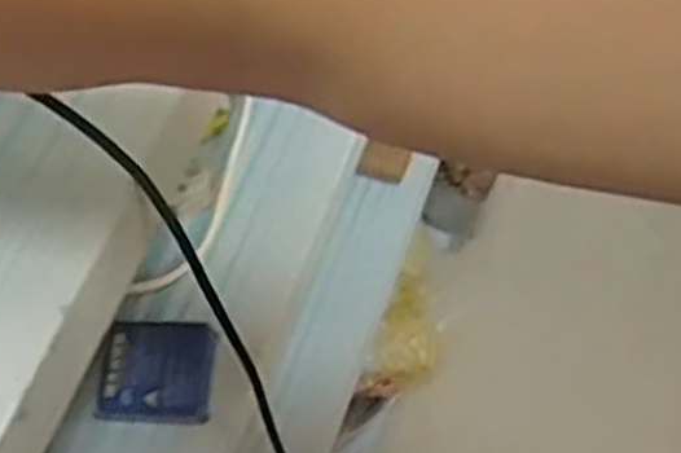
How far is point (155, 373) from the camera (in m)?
0.629
